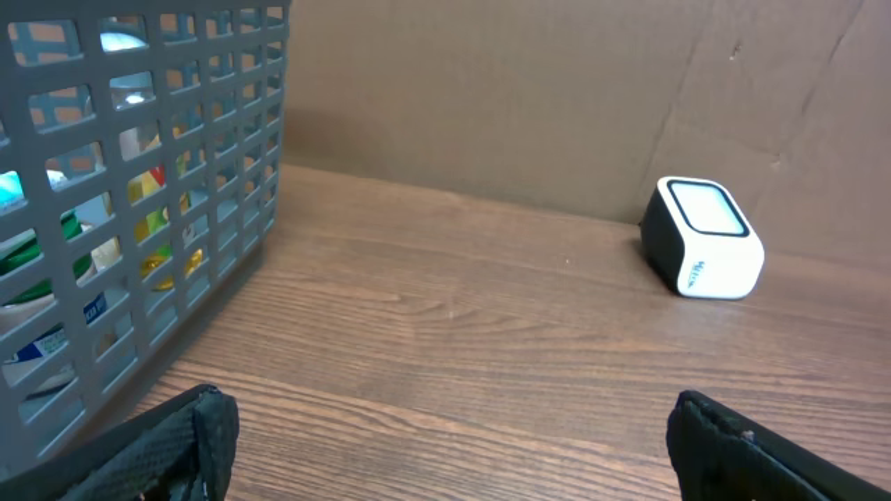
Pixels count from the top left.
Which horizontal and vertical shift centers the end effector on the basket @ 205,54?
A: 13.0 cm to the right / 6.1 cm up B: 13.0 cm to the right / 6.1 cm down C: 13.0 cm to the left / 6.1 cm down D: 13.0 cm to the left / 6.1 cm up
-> D
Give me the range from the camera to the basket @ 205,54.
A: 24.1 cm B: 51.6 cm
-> A
